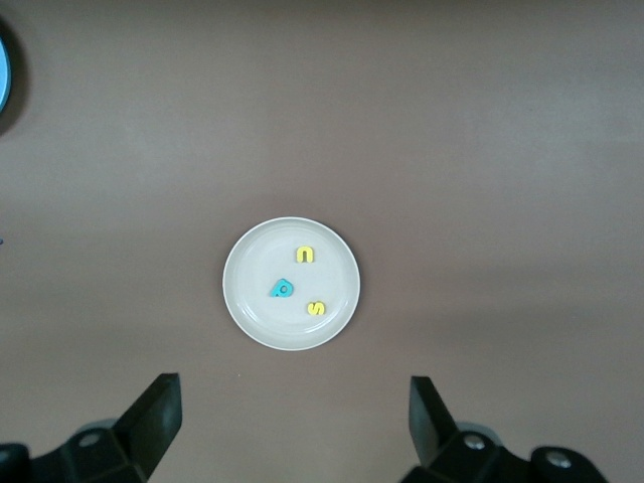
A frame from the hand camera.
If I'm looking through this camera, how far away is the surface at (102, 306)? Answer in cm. 59.8
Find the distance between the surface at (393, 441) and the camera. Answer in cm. 61.8
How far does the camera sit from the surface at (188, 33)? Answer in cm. 54.3
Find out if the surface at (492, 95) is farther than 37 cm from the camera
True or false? True.
